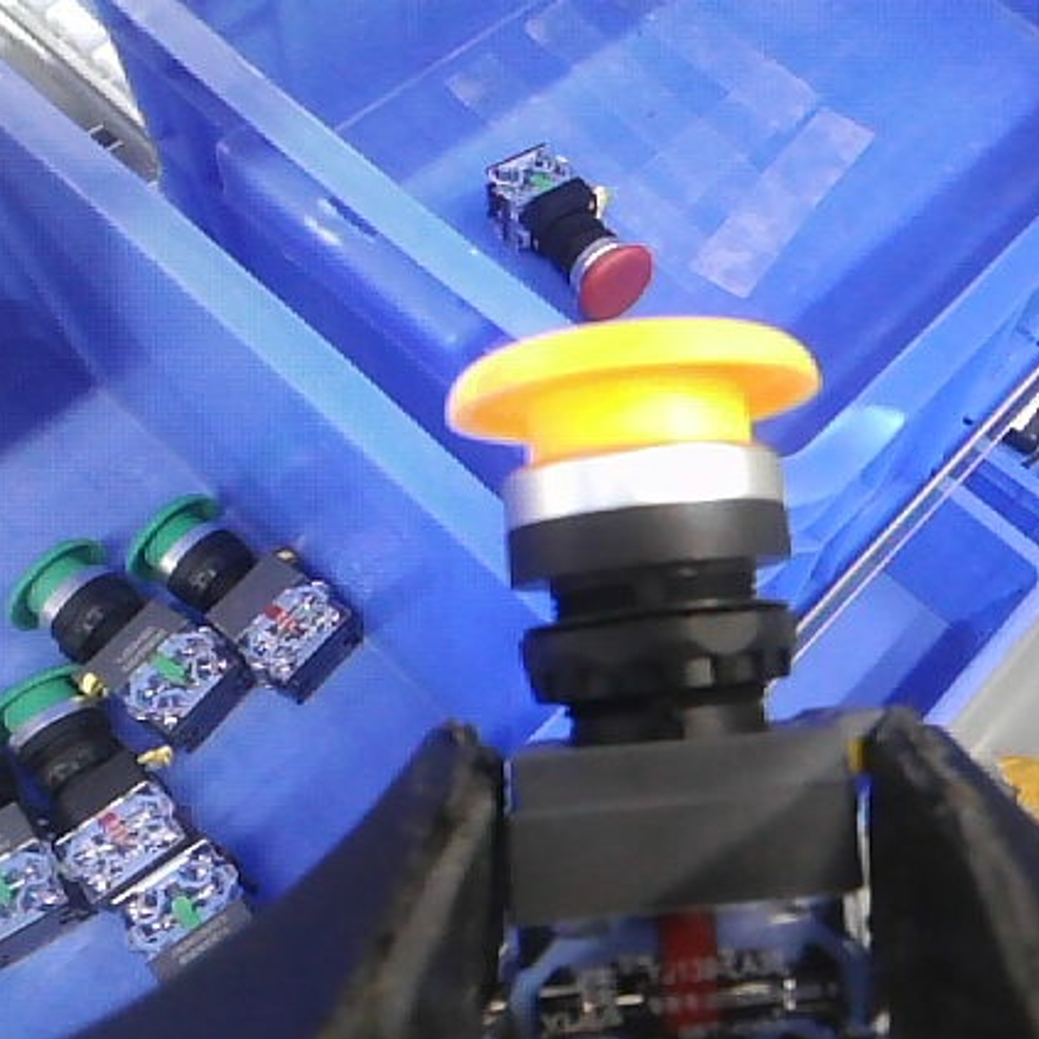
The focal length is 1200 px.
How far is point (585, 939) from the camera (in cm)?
10.8
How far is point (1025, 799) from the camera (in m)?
1.24
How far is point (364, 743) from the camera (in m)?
0.43
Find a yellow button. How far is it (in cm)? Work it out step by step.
Location: (632, 381)
Edge pixels: (447, 406), (816, 367)
Size in the image = √((816 - 447)² + (406 - 367)²) = 371 px
Physical size ≈ 3.4 cm
Distance from the camera = focal length · physical size / size in the image = 1200 · 3.4 / 371 = 11.0 cm
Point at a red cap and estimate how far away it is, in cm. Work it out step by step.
Location: (615, 281)
Edge pixels: (582, 314), (648, 248)
Size in the image = √((648 - 582)² + (314 - 248)²) = 93 px
Physical size ≈ 4.0 cm
Distance from the camera = focal length · physical size / size in the image = 1200 · 4.0 / 93 = 51.6 cm
